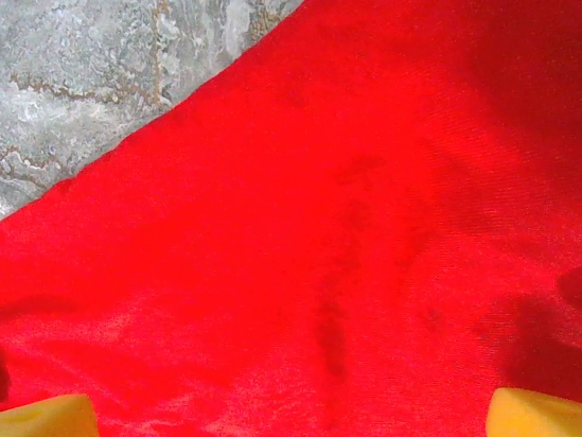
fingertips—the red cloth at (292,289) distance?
about 4.3cm
